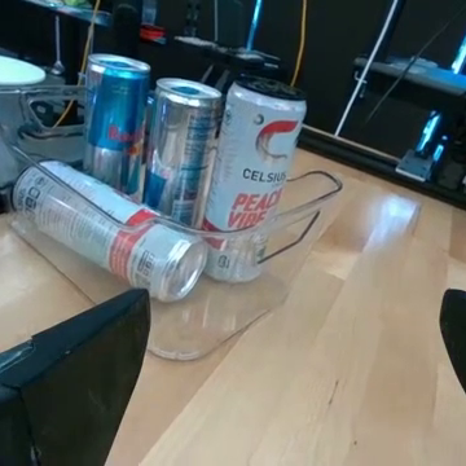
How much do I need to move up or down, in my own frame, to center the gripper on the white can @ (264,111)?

Up by 4 cm.

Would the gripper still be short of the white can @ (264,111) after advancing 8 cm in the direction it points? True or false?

True.

